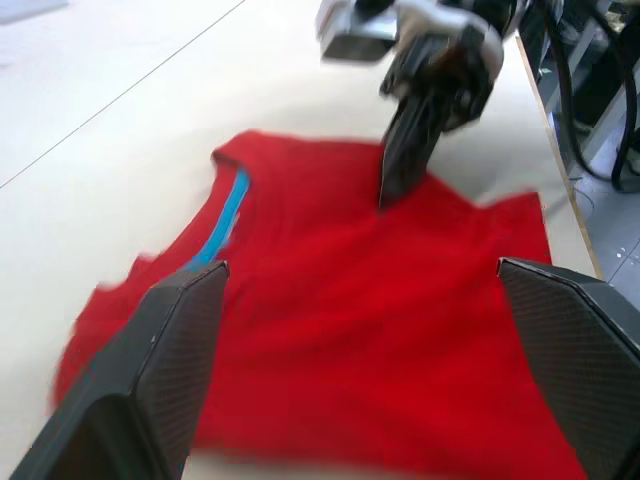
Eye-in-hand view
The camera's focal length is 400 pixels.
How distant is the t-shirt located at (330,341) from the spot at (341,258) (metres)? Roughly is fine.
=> Approximately 0.04 m.
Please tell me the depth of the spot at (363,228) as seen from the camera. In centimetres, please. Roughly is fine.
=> Approximately 20 cm.
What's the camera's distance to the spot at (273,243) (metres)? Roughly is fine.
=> Approximately 0.19 m.
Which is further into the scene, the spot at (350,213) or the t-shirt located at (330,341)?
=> The spot at (350,213).
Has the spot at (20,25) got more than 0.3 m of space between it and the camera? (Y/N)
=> Y.
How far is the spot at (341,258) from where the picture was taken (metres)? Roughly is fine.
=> Approximately 0.18 m.
